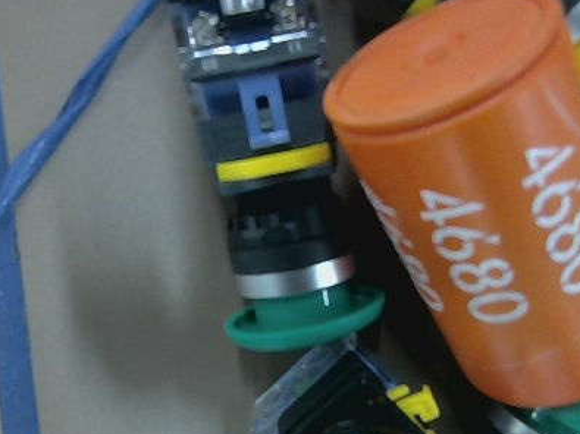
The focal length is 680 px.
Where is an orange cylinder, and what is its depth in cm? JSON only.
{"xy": [460, 113], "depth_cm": 11.0}
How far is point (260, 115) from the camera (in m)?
0.139
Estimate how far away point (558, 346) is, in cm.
13.8
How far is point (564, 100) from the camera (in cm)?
11.4
